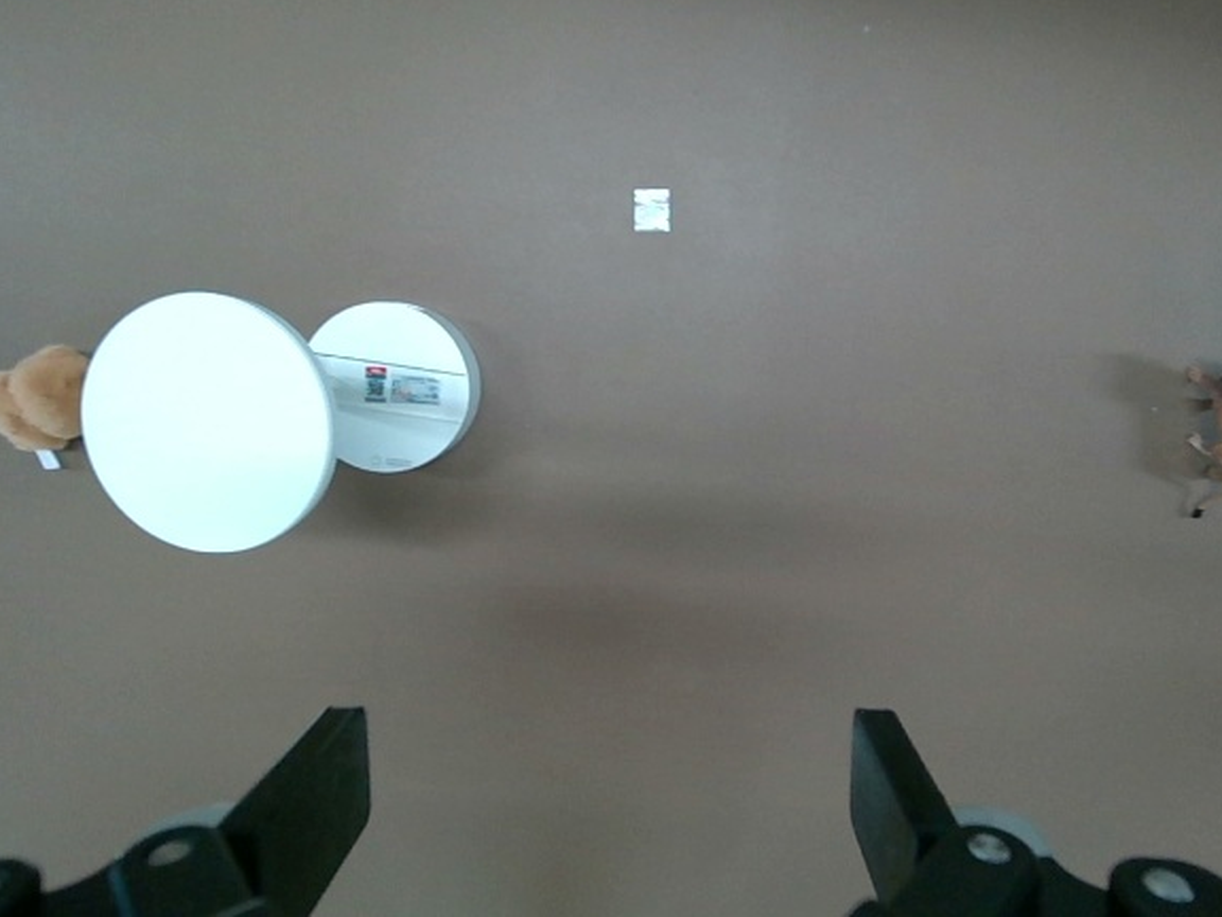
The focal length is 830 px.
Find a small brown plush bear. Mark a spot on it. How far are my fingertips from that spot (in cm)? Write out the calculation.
Where the fingertips would meet: pixel (612, 727), depth: about 16.4 cm
Small brown plush bear: pixel (32, 406), depth: about 56.2 cm
Forward = object depth - fingertip depth = 56.2 - 16.4 = 39.8 cm
Right of the fingertips: about -42.5 cm
Down from the fingertips: about -6.9 cm
Straight-line distance = sqrt(forward^2 + right^2 + down^2) = sqrt(39.8^2 + (-42.5)^2 + (-6.9)^2) = 58.6 cm
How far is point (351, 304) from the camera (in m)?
0.593
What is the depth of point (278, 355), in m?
0.359
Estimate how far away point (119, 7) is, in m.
0.569
